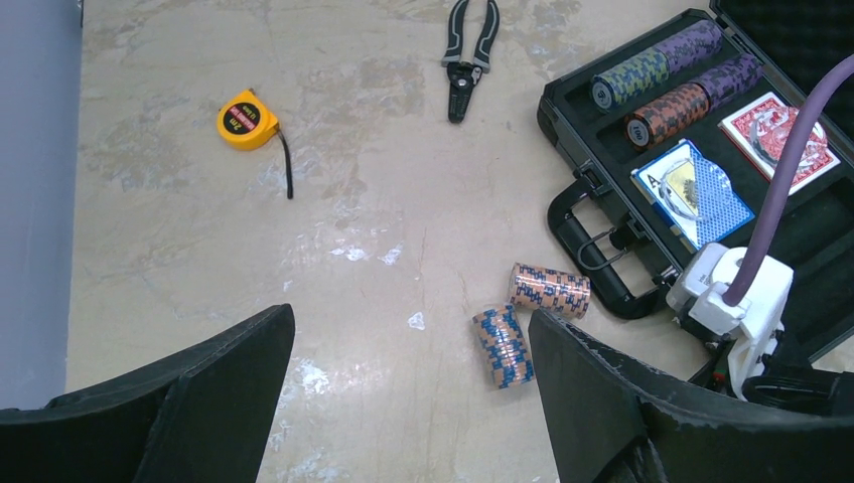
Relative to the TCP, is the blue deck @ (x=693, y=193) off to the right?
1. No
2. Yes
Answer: 2
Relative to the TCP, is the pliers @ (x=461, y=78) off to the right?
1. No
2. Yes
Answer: 2
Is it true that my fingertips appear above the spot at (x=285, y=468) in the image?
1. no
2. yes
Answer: 2
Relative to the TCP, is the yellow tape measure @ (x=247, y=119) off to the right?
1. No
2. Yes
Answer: 1
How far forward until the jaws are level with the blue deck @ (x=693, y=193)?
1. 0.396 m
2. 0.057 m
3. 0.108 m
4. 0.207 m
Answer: 4
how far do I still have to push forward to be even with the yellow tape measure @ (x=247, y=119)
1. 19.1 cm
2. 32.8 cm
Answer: 2
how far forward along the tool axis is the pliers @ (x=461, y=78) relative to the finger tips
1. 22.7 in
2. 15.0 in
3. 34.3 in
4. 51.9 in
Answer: 2
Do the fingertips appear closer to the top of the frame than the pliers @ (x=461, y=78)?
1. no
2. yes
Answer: 1
